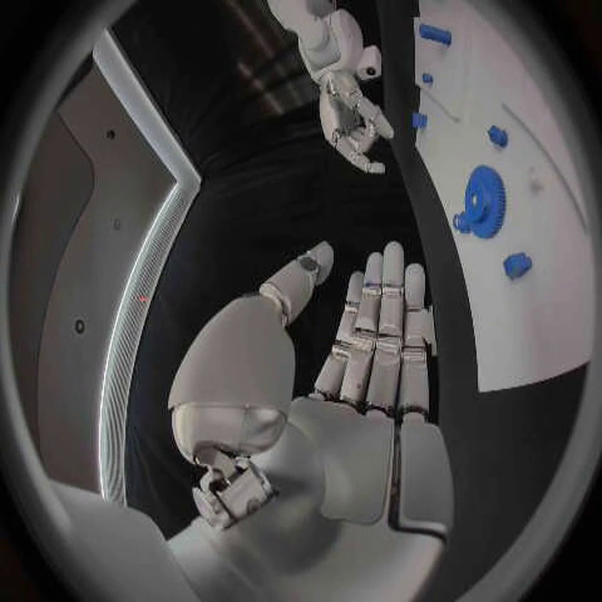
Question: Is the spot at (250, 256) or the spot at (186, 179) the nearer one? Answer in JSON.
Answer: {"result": "spot at (250, 256)"}

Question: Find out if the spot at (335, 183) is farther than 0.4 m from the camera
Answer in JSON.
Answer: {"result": true}

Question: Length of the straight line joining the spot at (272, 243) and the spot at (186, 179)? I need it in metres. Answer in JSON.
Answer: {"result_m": 1.285}

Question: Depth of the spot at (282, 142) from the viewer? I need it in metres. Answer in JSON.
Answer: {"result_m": 1.171}

